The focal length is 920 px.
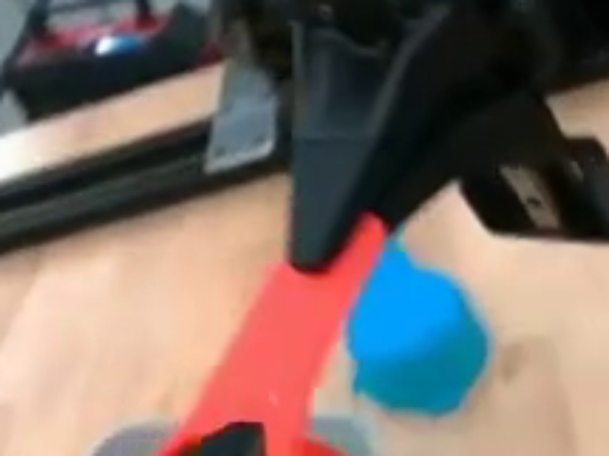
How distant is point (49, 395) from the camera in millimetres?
573

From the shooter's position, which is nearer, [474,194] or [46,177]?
[474,194]

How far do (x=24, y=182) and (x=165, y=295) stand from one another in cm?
20.8

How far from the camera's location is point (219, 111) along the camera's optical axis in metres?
0.700

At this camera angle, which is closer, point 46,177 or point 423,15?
point 423,15

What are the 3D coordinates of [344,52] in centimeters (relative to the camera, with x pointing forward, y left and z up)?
(25.3, -1.1, 4.7)

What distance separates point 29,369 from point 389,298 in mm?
264

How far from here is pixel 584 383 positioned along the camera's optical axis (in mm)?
423

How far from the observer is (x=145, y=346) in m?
0.572

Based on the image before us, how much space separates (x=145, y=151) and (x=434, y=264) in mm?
277

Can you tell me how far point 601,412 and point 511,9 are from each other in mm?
228

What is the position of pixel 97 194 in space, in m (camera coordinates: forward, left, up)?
(0.698, 0.149, 0.023)

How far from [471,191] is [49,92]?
1865 millimetres

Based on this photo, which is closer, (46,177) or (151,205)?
(151,205)

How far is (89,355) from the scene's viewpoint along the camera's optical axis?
1.924 feet

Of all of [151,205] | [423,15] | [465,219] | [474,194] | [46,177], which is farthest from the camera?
[46,177]

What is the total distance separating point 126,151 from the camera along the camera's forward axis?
28.37 inches

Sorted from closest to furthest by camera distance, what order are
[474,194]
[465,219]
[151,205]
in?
[474,194]
[465,219]
[151,205]

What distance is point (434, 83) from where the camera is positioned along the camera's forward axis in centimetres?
23.8

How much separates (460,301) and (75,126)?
0.459 m

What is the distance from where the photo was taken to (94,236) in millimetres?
685

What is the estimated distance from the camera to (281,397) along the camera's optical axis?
220mm

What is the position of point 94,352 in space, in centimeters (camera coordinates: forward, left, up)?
(58.7, 12.9, -7.9)
